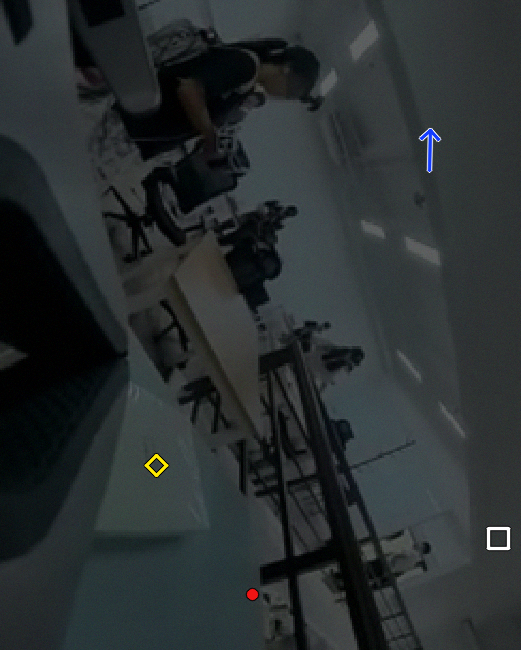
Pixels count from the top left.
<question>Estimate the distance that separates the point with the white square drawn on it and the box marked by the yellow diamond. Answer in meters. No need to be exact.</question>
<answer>5.1</answer>
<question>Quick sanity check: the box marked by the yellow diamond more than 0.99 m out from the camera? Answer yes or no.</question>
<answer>no</answer>
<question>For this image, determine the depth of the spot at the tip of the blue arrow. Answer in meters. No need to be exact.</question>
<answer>1.8</answer>
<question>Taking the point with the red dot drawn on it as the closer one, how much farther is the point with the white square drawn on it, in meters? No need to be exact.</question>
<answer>2.8</answer>
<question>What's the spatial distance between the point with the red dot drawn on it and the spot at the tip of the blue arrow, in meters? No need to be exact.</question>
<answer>2.3</answer>
